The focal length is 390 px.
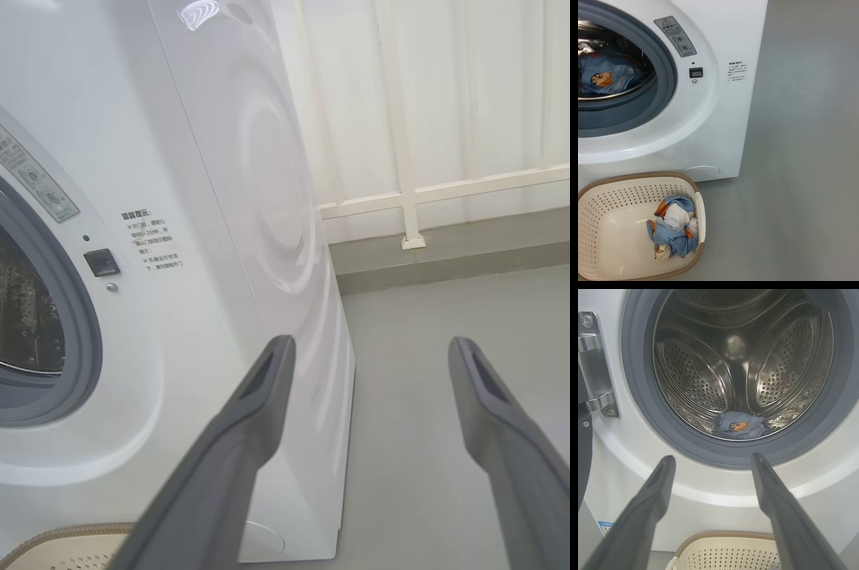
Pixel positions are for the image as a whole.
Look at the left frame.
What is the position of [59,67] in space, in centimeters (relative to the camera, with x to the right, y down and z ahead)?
(-13.6, -13.3, 27.1)

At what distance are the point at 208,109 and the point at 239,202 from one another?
0.081 metres

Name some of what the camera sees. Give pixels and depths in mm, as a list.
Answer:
- raised grey kerb (567, 230): 1029 mm
- white railing (413, 239): 1199 mm

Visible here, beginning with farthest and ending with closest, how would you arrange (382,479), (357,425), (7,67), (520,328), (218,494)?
(520,328) > (357,425) > (382,479) > (7,67) > (218,494)

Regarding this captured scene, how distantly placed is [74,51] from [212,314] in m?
0.190

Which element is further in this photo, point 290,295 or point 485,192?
point 485,192

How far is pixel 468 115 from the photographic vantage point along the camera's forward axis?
3.561 ft

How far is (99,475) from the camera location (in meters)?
0.470

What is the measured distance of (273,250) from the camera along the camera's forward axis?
45.8cm

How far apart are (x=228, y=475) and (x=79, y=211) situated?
31.9 cm

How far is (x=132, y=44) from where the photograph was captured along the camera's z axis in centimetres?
27.1

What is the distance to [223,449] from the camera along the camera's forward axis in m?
0.074

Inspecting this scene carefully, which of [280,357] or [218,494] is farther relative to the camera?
[280,357]

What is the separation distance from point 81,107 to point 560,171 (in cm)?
123.3

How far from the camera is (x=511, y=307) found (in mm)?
899

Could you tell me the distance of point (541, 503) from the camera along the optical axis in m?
0.055

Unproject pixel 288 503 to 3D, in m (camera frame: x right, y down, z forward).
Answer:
(0.001, 0.252, 0.437)

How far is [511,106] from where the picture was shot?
1046mm
